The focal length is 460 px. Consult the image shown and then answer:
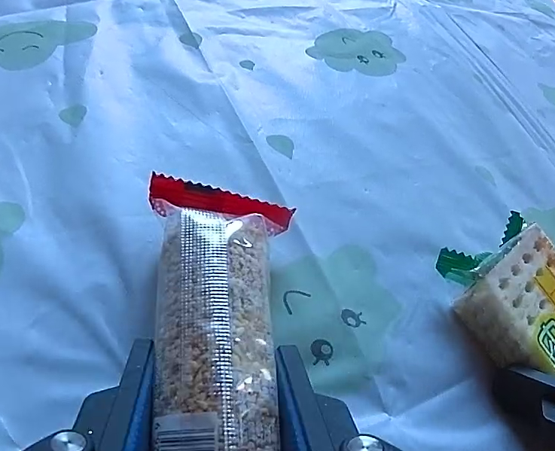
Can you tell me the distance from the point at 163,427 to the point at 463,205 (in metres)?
0.153

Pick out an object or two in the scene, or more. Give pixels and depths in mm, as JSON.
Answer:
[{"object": "grain bar", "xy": [218, 374], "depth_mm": 98}, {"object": "tablecloth", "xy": [64, 103], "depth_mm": 171}]

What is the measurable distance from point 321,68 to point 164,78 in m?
0.081

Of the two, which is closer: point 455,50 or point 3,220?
point 3,220

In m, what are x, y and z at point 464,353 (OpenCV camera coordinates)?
(0.065, 0.042, 0.144)

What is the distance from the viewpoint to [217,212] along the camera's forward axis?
0.130 m

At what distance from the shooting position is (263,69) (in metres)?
0.214

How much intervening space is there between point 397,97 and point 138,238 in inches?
6.06

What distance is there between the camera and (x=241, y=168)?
171 millimetres

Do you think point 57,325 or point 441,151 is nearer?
point 57,325

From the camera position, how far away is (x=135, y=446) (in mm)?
76

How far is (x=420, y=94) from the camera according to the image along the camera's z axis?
236mm

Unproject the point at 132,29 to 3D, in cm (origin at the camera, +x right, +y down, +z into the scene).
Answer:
(-7.1, -10.1, 21.2)

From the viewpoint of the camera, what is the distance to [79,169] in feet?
0.502

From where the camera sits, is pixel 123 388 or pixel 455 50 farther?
pixel 455 50

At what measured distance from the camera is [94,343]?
11.7 cm

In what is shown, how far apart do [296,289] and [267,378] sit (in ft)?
0.148

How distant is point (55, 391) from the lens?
0.106 m
